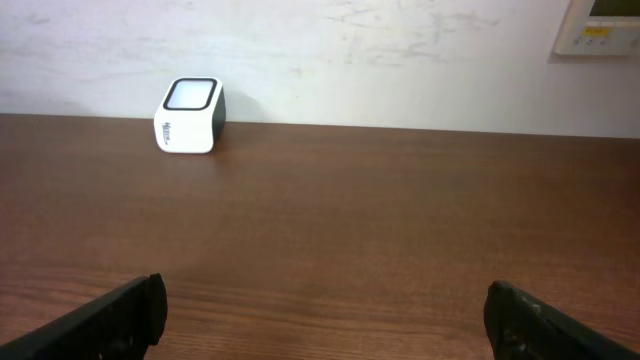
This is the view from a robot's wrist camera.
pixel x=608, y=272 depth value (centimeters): 32
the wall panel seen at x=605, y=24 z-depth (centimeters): 49
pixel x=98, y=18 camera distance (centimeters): 55
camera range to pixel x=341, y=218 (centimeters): 38
